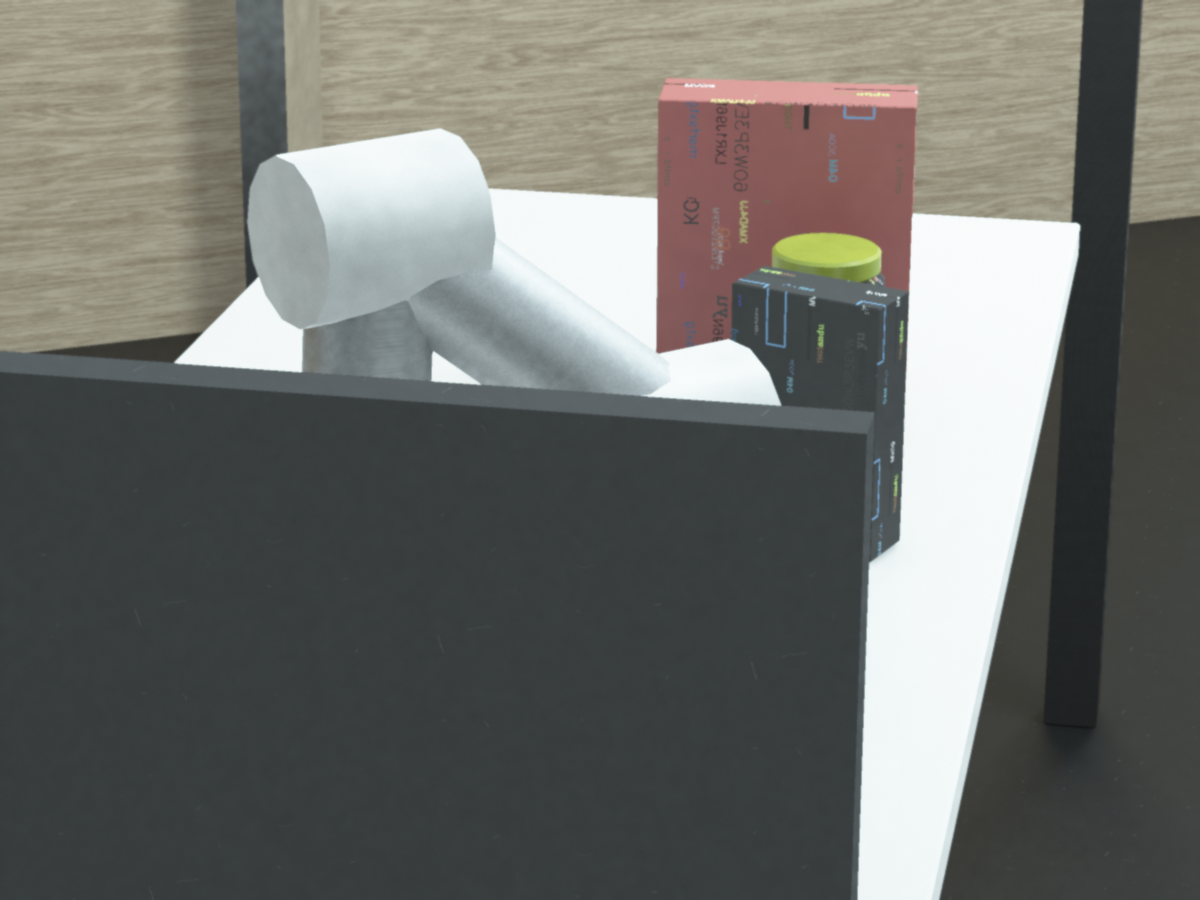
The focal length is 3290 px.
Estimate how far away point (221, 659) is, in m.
1.082
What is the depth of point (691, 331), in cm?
220.5
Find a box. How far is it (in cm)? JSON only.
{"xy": [772, 186], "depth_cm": 216.4}
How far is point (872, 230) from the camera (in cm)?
216.8
